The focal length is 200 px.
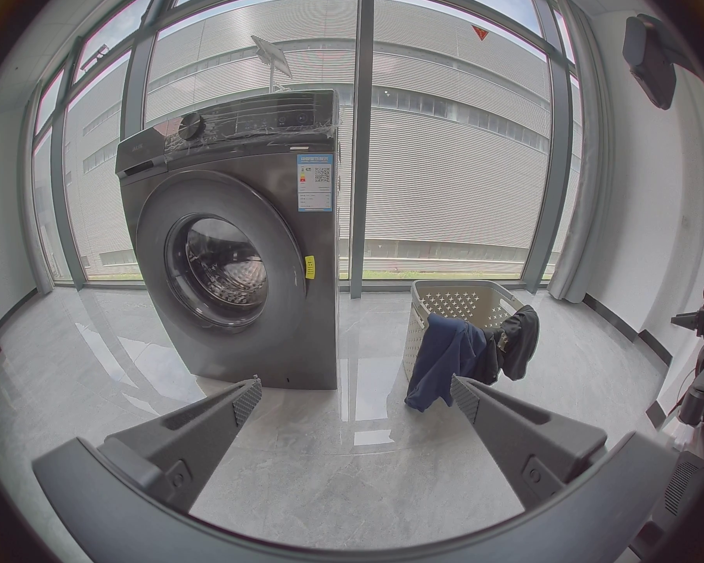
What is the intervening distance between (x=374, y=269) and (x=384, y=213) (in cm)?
36.9

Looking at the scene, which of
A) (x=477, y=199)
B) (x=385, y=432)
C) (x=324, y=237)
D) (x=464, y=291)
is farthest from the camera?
(x=477, y=199)

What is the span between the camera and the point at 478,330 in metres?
0.473

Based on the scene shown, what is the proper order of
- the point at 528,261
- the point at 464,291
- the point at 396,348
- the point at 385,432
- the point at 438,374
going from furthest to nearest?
the point at 528,261
the point at 396,348
the point at 464,291
the point at 385,432
the point at 438,374

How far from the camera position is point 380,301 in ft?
3.957

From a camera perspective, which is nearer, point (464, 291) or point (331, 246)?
point (331, 246)

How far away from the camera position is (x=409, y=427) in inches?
21.26

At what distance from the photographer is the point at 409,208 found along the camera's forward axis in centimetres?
115.4

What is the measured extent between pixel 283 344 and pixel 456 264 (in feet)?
4.215

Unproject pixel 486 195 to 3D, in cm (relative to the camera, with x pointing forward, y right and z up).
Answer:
(112.9, 89.0, 56.8)

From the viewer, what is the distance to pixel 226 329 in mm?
513

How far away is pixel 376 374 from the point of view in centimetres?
73.7

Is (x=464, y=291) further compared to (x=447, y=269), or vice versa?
(x=447, y=269)

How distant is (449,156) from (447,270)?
2.495 ft

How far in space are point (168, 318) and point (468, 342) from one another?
84.4 cm

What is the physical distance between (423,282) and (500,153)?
1.149m

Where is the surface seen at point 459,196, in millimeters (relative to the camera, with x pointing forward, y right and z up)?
(1128, 680, 539)

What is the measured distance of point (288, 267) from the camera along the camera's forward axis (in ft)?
1.314

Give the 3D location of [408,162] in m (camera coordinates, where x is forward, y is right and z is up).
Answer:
(1.026, 0.321, 0.679)

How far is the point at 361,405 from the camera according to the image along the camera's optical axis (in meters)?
0.618

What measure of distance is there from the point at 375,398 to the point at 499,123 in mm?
1675

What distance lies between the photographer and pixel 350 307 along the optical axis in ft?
3.742

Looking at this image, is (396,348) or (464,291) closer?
(464,291)
